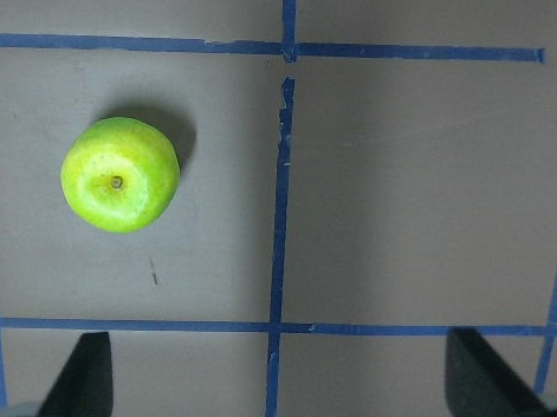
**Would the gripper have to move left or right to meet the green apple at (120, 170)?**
left

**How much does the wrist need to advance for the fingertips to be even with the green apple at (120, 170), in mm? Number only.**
209

